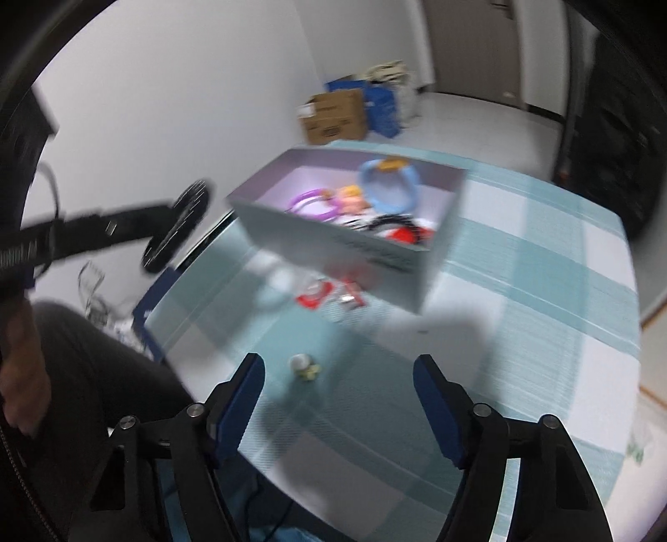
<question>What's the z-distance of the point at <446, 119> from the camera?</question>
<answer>Relative to the camera, the point at <446, 119> sits at a depth of 1318 mm.</answer>
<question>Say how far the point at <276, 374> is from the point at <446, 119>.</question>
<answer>distance from the point at <276, 374> to the point at <446, 119> is roughly 1809 mm</answer>
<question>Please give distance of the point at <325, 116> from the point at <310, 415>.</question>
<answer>A straight line from the point at <325, 116> to the point at <310, 415> would be 1126 mm long.</answer>
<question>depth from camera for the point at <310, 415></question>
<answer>The point at <310, 415> has a depth from the camera of 143 mm.</answer>
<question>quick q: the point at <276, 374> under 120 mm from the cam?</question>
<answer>no</answer>
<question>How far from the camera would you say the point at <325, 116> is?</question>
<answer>The point at <325, 116> appears at a camera distance of 918 mm.</answer>
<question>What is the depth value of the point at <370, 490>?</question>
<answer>Looking through the camera, the point at <370, 490> is about 109 mm away.</answer>
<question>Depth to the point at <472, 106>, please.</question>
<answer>The distance from the camera to the point at <472, 106> is 1451 mm.</answer>
